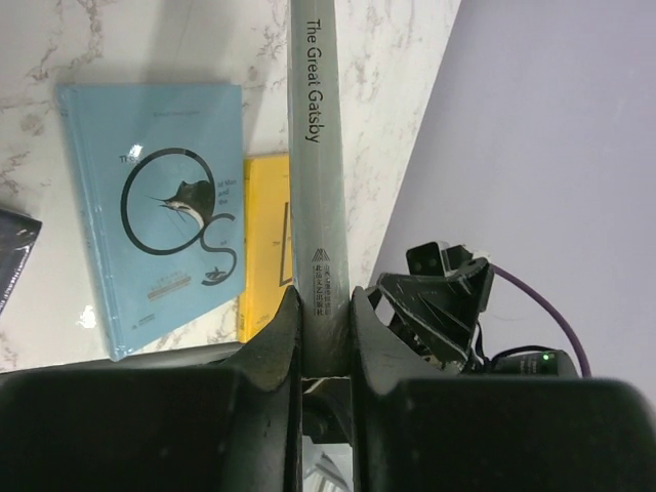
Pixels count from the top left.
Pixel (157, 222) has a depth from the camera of 32.5 centimetres.
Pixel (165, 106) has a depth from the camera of 30.2 centimetres.
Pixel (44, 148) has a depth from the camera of 25.4 centimetres.
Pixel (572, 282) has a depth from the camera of 65.4 centimetres.
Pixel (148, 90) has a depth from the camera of 28.8 centimetres.
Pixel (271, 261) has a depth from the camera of 46.5 centimetres.
